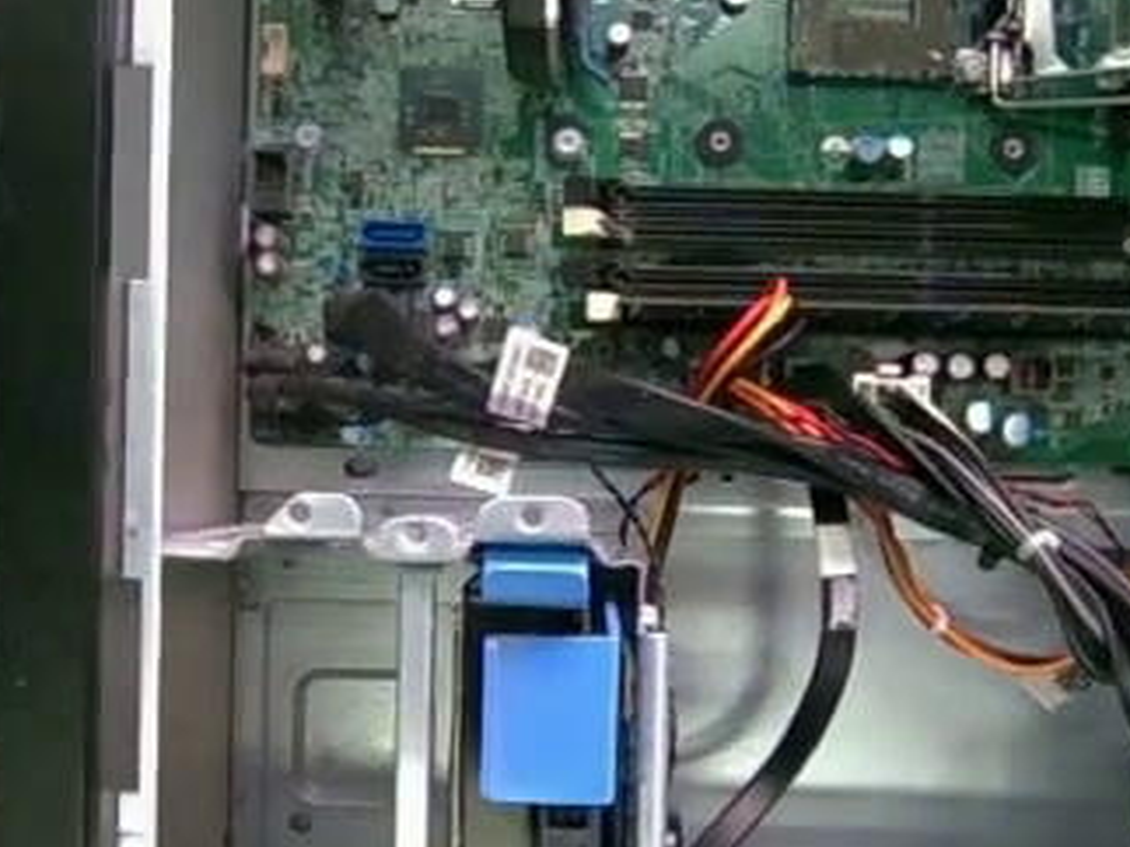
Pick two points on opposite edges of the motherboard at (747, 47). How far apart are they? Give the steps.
Physical span: about 21.4 cm
Edges: (257, 34), (1103, 58)
Span in pixels = sqrt((1103 - 257)^2 + (58 - 34)^2) = 846 px
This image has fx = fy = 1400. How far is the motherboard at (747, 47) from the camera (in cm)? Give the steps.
Depth = focal length * physical span / span in pixels = 1400 * 21.4 / 846 = 35.4 cm
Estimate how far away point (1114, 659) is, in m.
0.284
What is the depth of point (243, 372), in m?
0.354
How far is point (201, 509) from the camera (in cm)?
32.6
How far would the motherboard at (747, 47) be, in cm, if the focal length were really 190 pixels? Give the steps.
Depth = focal length * physical span / span in pixels = 190 * 21.4 / 846 = 4.8 cm
